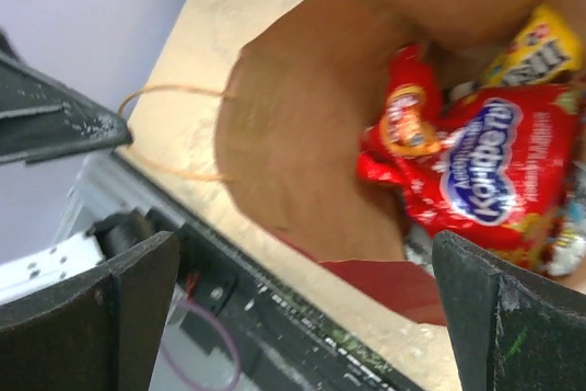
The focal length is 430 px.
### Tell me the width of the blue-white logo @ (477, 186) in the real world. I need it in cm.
5.1 cm

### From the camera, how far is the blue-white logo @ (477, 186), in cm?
35.1 cm

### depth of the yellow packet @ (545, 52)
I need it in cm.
37.6 cm

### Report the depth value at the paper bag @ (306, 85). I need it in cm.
37.6 cm

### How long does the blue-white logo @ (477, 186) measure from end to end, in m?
0.103 m

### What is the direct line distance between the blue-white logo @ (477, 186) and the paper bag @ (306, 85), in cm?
16.7 cm

